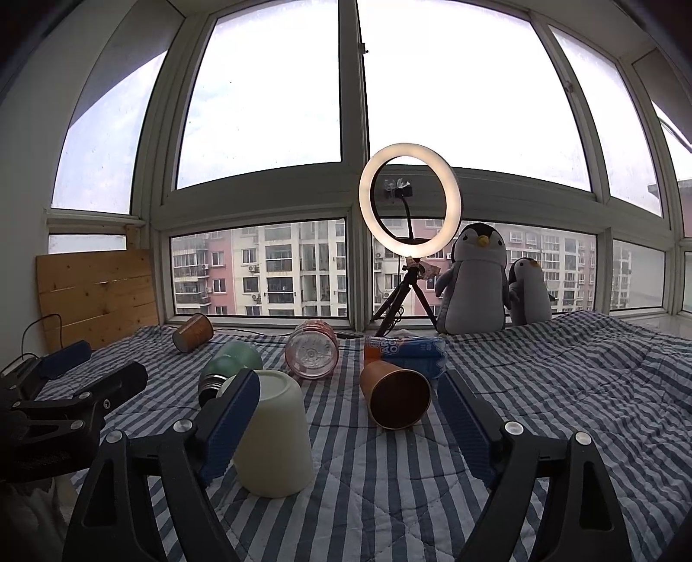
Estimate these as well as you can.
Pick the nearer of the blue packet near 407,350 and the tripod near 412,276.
the blue packet
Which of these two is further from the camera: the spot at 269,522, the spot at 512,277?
the spot at 512,277
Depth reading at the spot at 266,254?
30.3 inches
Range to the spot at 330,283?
30.2 inches
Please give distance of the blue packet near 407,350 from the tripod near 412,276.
10.6 inches
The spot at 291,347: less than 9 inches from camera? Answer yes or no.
no
